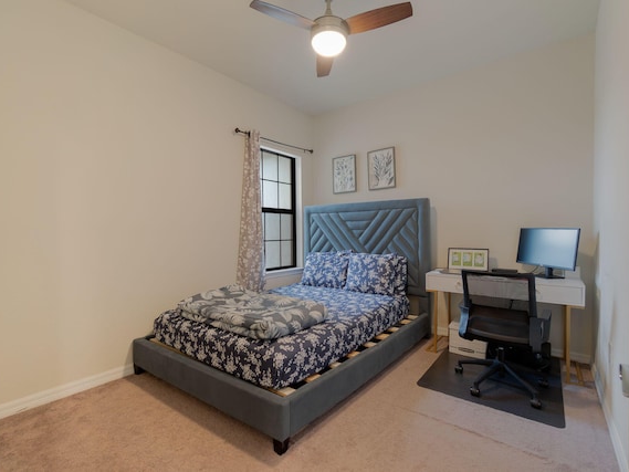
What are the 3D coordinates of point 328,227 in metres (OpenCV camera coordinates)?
(0.20, -0.12, 4.09)

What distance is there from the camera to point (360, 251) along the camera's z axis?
384cm

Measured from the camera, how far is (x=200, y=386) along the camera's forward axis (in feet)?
6.66

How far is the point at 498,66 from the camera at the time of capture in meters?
3.04

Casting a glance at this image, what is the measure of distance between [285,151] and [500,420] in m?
3.53

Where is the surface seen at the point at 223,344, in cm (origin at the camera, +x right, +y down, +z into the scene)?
(-58, 70, 201)

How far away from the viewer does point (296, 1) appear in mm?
2285

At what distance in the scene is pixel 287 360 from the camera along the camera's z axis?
178cm

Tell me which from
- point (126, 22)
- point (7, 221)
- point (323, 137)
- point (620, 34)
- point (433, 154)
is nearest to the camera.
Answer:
point (620, 34)

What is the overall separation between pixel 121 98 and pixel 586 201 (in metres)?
4.09

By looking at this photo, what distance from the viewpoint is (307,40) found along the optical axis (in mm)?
2754

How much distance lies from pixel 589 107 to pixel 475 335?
88.1 inches

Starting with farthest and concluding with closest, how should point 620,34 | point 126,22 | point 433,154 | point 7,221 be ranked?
point 433,154 → point 126,22 → point 7,221 → point 620,34

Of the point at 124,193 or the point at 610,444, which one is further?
the point at 124,193

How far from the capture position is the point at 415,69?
3201 mm

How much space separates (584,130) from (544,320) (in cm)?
177

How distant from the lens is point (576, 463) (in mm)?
1535

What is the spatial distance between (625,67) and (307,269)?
10.3 ft

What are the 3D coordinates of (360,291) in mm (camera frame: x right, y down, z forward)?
(512, 603, 3354)

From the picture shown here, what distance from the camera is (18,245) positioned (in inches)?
83.9

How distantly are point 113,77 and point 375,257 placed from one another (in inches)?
115

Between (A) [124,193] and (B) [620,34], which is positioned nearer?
(B) [620,34]
